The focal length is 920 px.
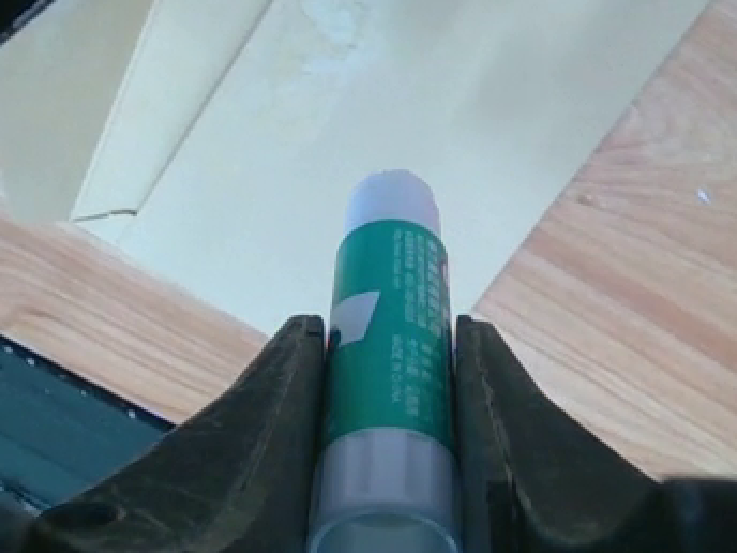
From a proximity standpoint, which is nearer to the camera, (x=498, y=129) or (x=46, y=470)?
(x=498, y=129)

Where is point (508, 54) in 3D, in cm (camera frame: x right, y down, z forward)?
(3.3, -5.2, 21.0)

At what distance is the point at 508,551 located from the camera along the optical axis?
0.072 meters

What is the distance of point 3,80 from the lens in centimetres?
24.8

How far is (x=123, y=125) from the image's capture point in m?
0.247

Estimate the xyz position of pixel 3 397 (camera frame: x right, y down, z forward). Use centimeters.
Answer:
(-12.5, 4.1, 32.0)

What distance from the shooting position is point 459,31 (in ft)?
0.689

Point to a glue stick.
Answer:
(390, 258)

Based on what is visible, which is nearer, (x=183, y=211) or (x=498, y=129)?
(x=498, y=129)

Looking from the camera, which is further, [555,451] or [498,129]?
[498,129]

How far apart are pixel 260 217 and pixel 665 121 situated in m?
0.109

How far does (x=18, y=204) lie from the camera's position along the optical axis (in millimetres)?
274

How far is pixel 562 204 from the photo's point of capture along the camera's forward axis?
0.231 metres

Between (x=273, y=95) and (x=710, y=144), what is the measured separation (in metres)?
0.107

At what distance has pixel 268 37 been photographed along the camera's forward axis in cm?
22.2

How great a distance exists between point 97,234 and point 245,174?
0.183 ft

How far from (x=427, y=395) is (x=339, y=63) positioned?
4.70 inches

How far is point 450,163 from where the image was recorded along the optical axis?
230 mm
